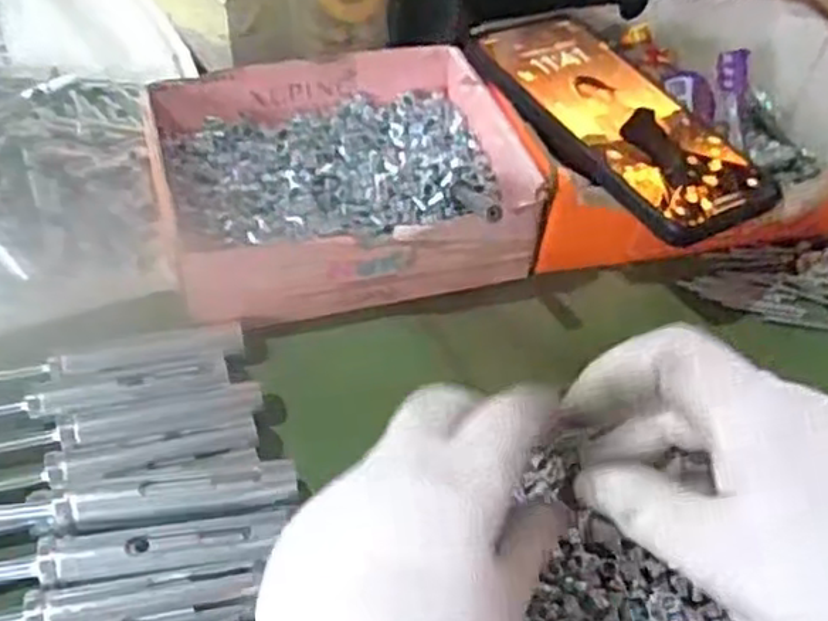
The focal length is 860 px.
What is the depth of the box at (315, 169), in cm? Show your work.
Edge pixels: (157, 184), (547, 184)
Actual span parallel to the image plane ~ 19.7 cm
Span in the image = 547 - 157 = 390 px
Depth = focal length * actual span / span in the image = 860 * 19.7 / 390 = 43.4 cm
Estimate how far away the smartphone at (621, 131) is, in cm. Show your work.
Edge pixels: (510, 22), (728, 230)
Actual span parallel to the image plane ~ 14.8 cm
Span in the image = sqrt((728 - 510)**2 + (230 - 22)**2) = 301 px
Depth = focal length * actual span / span in the image = 860 * 14.8 / 301 = 42.3 cm
